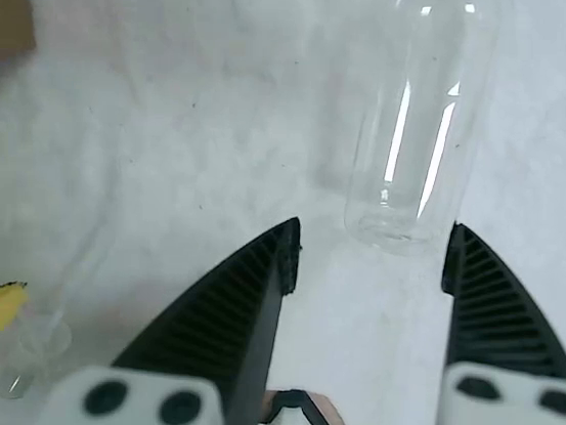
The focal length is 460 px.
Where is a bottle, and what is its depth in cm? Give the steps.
Pixel: (435, 31)
Endpoints: (378, 84), (484, 107)
Span in pixels = sqrt((484 - 378)**2 + (107 - 84)**2) = 108 px
Physical span ~ 4.4 cm
Depth = focal length * physical span / span in pixels = 460 * 4.4 / 108 = 18.7 cm
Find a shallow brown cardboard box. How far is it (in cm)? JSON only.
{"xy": [16, 31], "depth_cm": 17.5}
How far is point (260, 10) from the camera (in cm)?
17.5
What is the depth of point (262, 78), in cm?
18.3
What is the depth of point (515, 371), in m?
0.079
